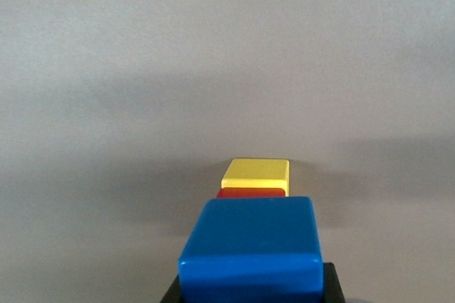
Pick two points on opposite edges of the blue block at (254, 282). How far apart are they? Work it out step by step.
Real span ≈ 4.9 cm
Edges: (181, 284), (322, 282)
Span in the image = √((322 - 181)² + (284 - 282)²) = 141 px
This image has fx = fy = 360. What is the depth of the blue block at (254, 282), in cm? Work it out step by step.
Depth = focal length · real span / span in the image = 360 · 4.9 / 141 = 12.5 cm
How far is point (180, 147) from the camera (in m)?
0.310
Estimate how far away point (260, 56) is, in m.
0.283
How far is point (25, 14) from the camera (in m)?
0.283
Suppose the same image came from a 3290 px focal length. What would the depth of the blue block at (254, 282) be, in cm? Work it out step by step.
Depth = focal length · real span / span in the image = 3290 · 4.9 / 141 = 114.3 cm
